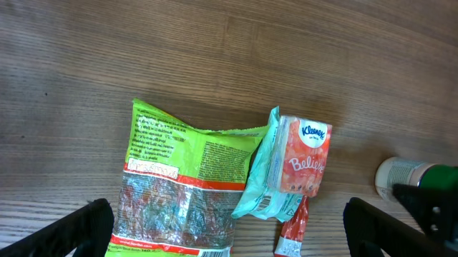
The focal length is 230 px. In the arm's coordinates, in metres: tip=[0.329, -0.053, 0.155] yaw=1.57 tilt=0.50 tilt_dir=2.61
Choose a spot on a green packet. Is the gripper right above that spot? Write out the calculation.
Green packet: at (187, 161)
Where the gripper would land: (191, 158)
Offset right in the image: about -0.004 m
Offset up in the image: about -0.004 m
Image right, in the arm's axes = (cos(yaw), sin(yaw)) = (cos(1.57), sin(1.57)) = (0.001, 1.000)
Image up, in the arm's axes = (-sin(yaw), cos(yaw)) = (-1.000, 0.001)
Move = offset right * image right + offset up * image up = -0.004 * (0.001, 1.000) + (-0.004) * (-1.000, 0.001) = (0.004, -0.004) m
Target = tip + move = (0.329, -0.053) + (0.004, -0.004) = (0.333, -0.057) m
Distance to move = sqrt(0.004^2 + (-0.004)^2) = 0.006 m
Lined up (within 0.02 m)? 0.006 < 0.02, so yes
